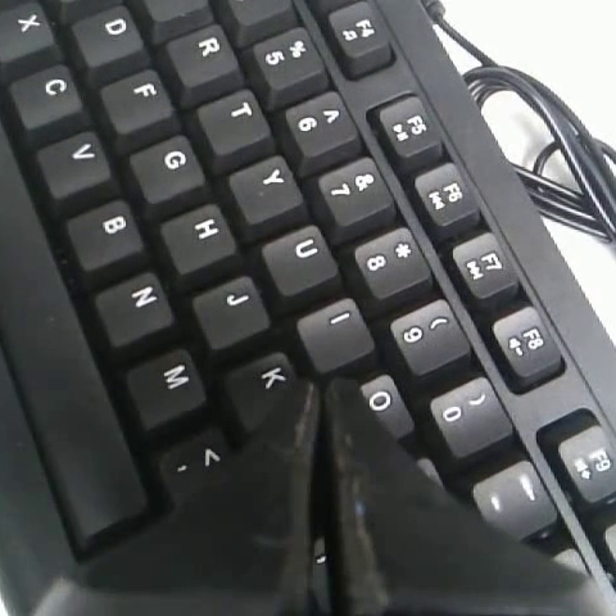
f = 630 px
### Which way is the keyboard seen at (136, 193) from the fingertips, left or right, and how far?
Left: 0.042 m

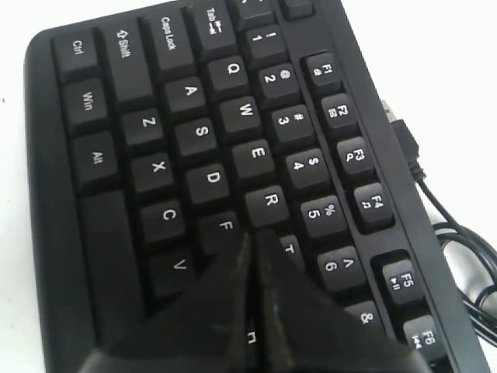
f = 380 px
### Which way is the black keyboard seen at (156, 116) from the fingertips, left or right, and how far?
Left: 0.037 m

